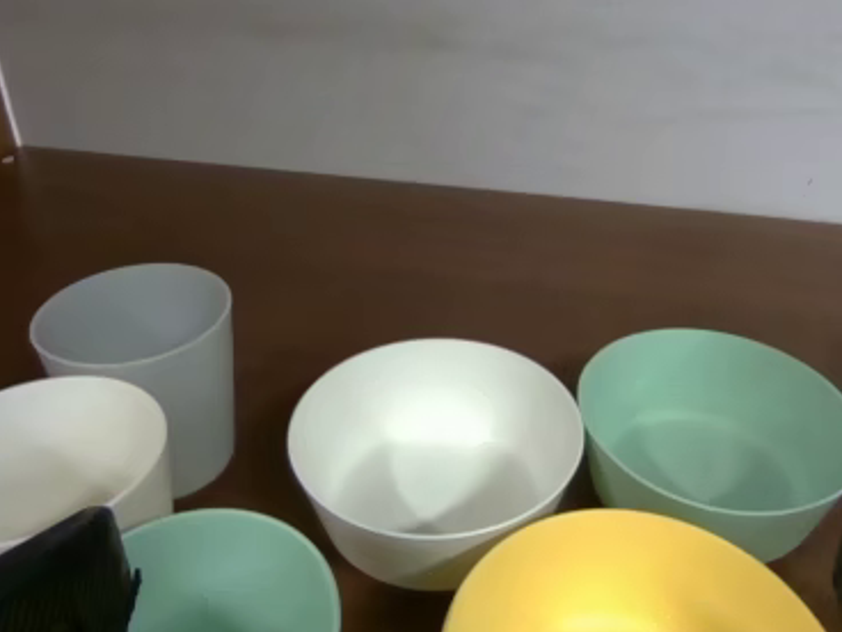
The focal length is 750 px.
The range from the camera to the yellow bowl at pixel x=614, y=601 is 26.6 cm.
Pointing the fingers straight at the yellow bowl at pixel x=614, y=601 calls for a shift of 4.4 cm to the right and 14.8 cm down.
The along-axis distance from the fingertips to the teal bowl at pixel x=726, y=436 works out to 22.5 cm.
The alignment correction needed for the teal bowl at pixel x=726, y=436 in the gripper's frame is 11.5 cm to the right and 15.8 cm down.
